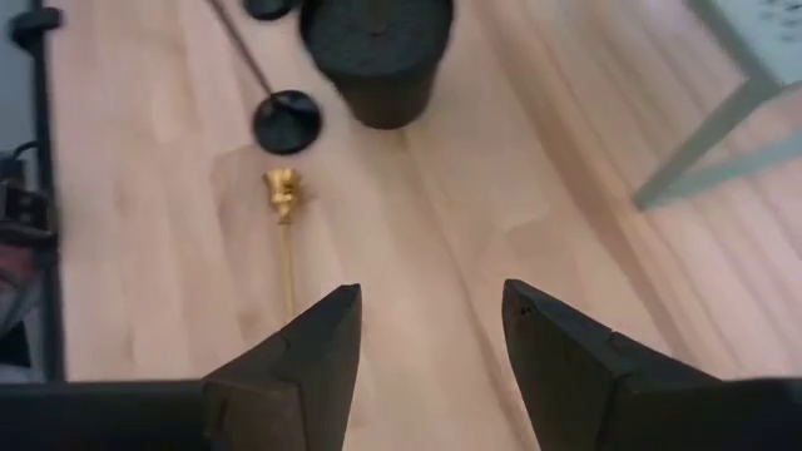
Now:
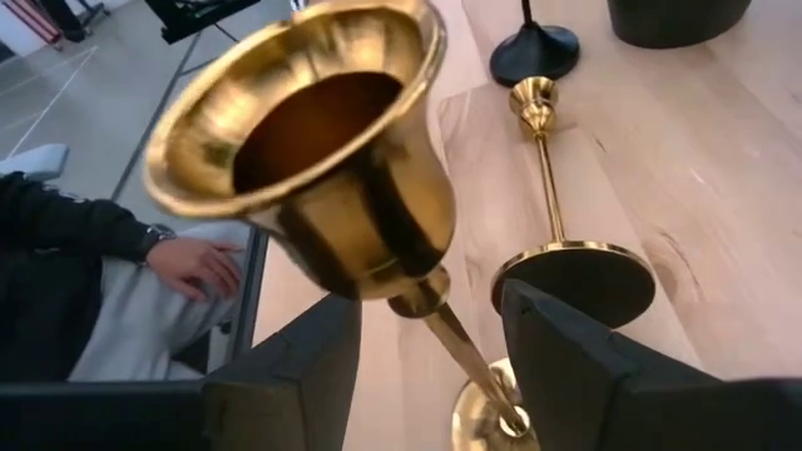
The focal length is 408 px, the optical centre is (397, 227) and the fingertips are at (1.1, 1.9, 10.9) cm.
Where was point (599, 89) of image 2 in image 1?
[333, 162]
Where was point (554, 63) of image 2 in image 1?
[303, 133]
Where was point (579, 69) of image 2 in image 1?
[321, 140]
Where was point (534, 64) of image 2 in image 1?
[287, 138]
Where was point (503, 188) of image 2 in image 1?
[263, 257]
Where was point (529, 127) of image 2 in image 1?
[277, 212]
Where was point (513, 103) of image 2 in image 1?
[267, 183]
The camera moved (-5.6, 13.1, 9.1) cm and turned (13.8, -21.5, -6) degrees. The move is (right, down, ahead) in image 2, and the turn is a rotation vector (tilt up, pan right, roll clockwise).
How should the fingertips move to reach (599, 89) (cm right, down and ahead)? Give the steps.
Match in image 1: (333, 162)
Lens distortion: small
With the camera's turn undone = (333, 162) rotated by (-13.8, 21.5, 6) degrees = (490, 264)
Parallax in y = 264 - 89 = 175 px
Pixels from centre = 264 - 227 = 37 px
Depth = (focal length · move down - pixels from centre · move ahead) / parallax = (408 · 13.1 - 37 · 9.1) / 175 = (5344.8 - 336.7) / 175 = 5008.1 / 175 = 28.6 cm
Right of the camera ≈ 14.3 cm
Down from the camera ≈ -9.8 cm
From the fingertips = (right, down, depth) - fingertips = (14.3, -9.8, 28.6) - (1.1, 1.9, 10.9) = (13.2, -11.7, 17.7) cm
Would the fingertips close on that exact spot? no
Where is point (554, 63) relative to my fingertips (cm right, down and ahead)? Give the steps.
Match in image 1: (303, 133)
Lens distortion: small
With the camera's turn undone = (303, 133) rotated by (-13.8, 21.5, 6) degrees = (464, 233)
Parallax in y = 233 - 63 = 170 px
Pixels from centre = 233 - 227 = 6 px
Depth = (focal length · move down - pixels from centre · move ahead) / parallax = (408 · 13.1 - 6 · 9.1) / 170 = (5344.8 - 54.6) / 170 = 5290.2 / 170 = 31.1 cm
Right of the camera ≈ 12.1 cm
Down from the camera ≈ -12.7 cm
From the fingertips = (right, down, depth) - fingertips = (12.1, -12.7, 31.1) - (1.1, 1.9, 10.9) = (11.0, -14.6, 20.2) cm
Would the fingertips close on that exact spot? no
